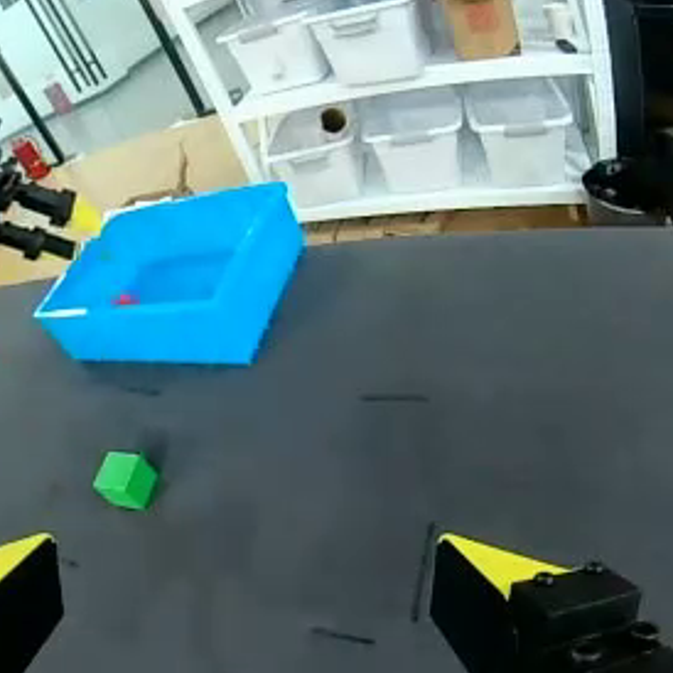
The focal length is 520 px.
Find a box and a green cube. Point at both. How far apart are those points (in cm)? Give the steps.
Box: at (178, 315), depth ≈ 38.9 cm
Green cube: at (126, 482), depth ≈ 34.4 cm
Offset across the image ≈ 12.2 cm
Depth offset = 38.9 − 34.4 = 4.5 cm
Total distance = √(offset across the image² + depth offset²) = √(12.2² + 4.5²) = 13.0 cm
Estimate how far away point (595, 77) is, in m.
0.983
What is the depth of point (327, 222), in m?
1.742
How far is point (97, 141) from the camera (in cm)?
377.6
